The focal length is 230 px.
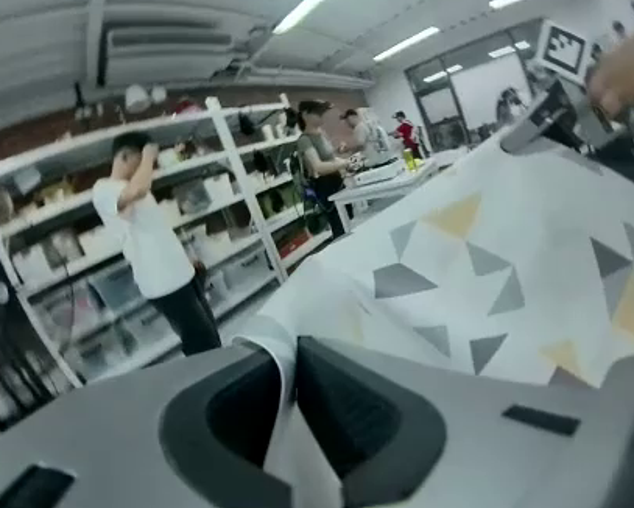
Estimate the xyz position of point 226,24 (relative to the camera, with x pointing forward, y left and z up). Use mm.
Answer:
(1675, 902, 2410)

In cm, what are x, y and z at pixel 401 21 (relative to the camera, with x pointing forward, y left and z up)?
(260.9, -145.7, 360.9)

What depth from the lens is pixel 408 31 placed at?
117.43 inches

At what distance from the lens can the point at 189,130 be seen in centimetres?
193.1

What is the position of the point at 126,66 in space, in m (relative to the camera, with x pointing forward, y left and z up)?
(1.309, 1.691, 1.665)

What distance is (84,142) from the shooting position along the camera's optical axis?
109.4 cm

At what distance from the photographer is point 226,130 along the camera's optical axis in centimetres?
192.3

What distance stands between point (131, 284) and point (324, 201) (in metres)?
1.58

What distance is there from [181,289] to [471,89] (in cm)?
643.3

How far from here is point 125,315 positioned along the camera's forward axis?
4.642 ft

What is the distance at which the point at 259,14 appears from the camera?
1.75 metres

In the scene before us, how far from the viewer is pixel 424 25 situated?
9.260ft

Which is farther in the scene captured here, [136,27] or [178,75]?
[178,75]

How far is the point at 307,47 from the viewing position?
2837 millimetres

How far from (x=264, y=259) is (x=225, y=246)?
0.41m

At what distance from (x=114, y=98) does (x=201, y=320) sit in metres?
2.50

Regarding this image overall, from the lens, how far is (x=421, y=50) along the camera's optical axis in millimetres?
4030

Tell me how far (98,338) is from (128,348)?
0.904 ft

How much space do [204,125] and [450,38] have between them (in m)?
5.59

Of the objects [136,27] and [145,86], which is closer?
[136,27]

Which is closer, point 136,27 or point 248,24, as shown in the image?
point 136,27
